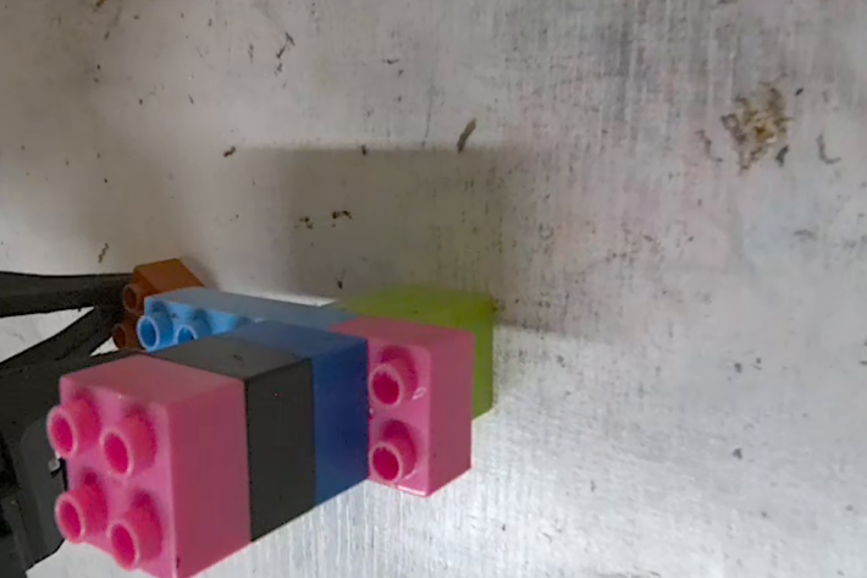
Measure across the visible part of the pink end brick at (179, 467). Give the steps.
True size ≈ 3.7 cm
Edge pixels: (68, 472), (247, 464)
Size in pixels = √((247 - 68)² + (472 - 464)²) = 179 px
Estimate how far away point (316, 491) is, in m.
0.180
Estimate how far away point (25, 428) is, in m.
0.269
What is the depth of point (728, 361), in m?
0.186
